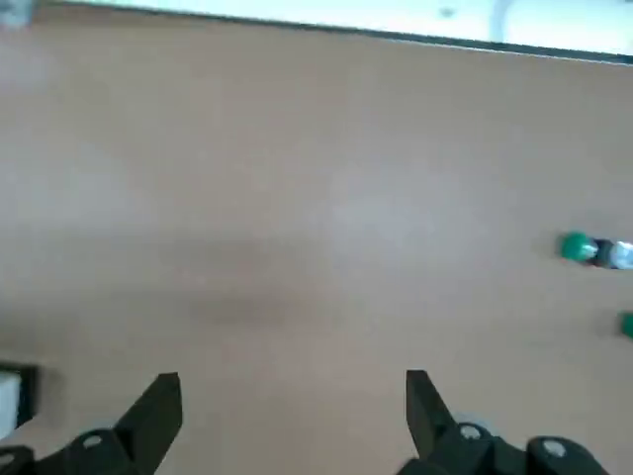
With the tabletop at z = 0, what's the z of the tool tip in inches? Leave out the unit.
13.4
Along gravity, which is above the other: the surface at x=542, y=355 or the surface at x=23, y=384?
surface at x=23, y=384
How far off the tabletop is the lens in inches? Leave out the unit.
19.5
